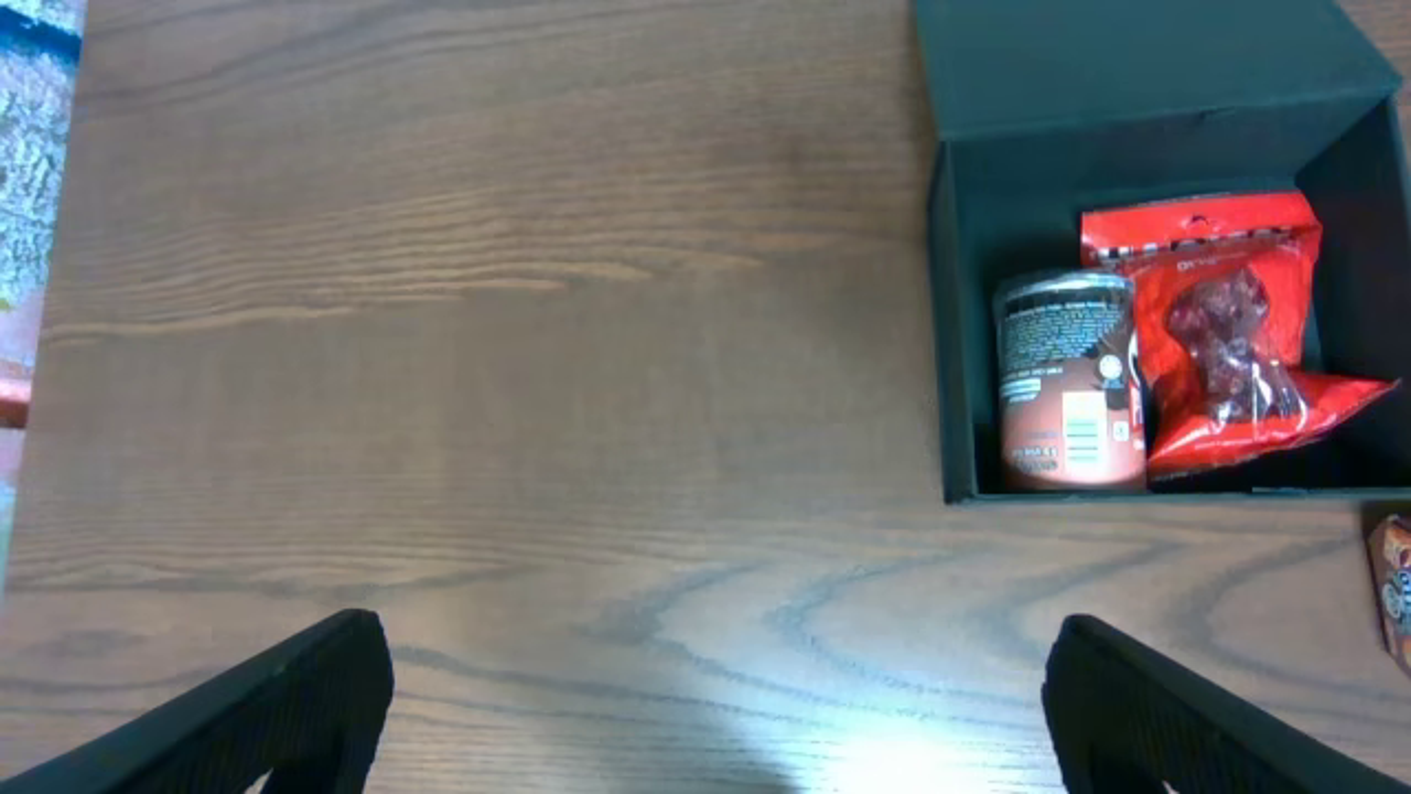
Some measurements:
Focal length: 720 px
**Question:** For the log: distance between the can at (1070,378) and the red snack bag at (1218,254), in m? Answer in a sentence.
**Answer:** The direct distance between the can at (1070,378) and the red snack bag at (1218,254) works out to 0.111 m.

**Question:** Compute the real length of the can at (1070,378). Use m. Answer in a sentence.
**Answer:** The span of the can at (1070,378) along its longest direction is 0.102 m.

